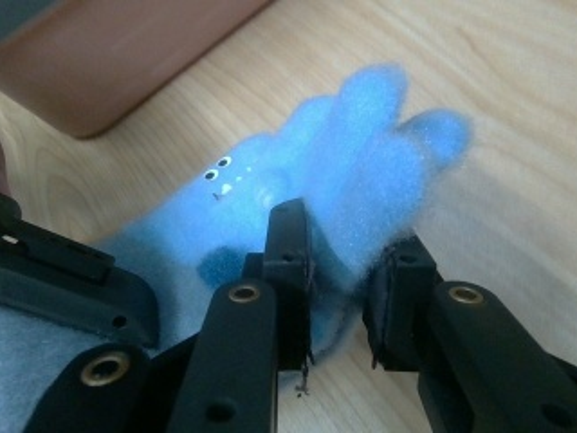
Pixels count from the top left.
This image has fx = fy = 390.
From where the picture was taken, the fleece at (253, 179) is about 11.7 cm away.
Measured from the camera, the closer of the point at (408, 65) and the point at (179, 96) is the point at (408, 65).
Depth-wise, of the point at (368, 177) and the point at (136, 152), the nearer is the point at (368, 177).
Between the point at (296, 318) and the point at (446, 199), the object deeper in the scene is the point at (446, 199).
The image puts the point at (18, 58) at a depth of 18.9 cm.
